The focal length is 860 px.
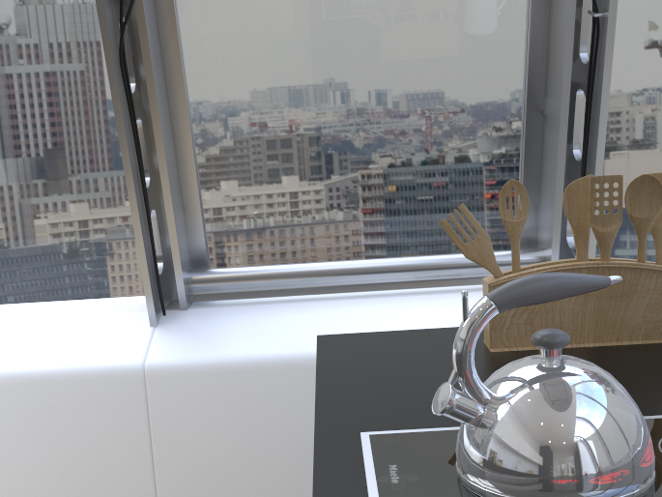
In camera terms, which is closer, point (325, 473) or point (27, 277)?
point (325, 473)

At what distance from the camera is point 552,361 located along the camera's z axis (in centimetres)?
96

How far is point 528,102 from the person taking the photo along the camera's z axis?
2704 millimetres

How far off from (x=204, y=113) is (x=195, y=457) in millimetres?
1064

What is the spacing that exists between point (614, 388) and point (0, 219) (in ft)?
7.83

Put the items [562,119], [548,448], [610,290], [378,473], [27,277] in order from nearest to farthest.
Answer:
[548,448] → [378,473] → [610,290] → [562,119] → [27,277]

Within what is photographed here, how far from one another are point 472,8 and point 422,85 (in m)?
0.27

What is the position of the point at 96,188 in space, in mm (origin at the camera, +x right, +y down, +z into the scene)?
(-770, -198, 2806)

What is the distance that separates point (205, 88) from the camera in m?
2.68

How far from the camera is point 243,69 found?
2.66m

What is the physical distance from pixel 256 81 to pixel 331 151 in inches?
12.7

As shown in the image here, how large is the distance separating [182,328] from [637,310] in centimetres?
152

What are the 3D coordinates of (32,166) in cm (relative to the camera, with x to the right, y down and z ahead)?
(-97, -26, 277)

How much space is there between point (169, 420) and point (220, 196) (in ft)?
2.50

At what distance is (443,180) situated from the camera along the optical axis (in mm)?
2823

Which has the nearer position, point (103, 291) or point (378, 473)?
point (378, 473)

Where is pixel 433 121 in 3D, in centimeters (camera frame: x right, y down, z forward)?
(32, -40, 274)

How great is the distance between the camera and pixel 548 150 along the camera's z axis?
2.68 meters

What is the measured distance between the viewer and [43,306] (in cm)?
296

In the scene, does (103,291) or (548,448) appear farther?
(103,291)

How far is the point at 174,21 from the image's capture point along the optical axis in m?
2.58

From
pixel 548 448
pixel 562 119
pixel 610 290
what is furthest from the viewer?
pixel 562 119

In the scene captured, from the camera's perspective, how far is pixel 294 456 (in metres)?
2.51
